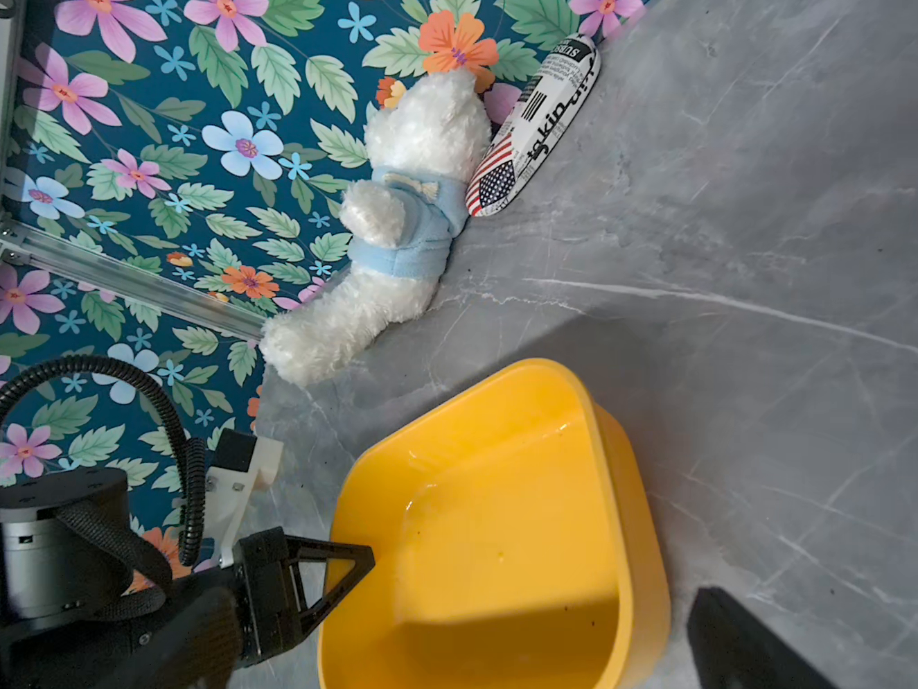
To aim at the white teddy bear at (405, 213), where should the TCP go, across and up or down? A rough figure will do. left by 4 cm; up by 1 cm
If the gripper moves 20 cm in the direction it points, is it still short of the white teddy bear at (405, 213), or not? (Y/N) Y
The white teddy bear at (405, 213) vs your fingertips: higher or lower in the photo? higher
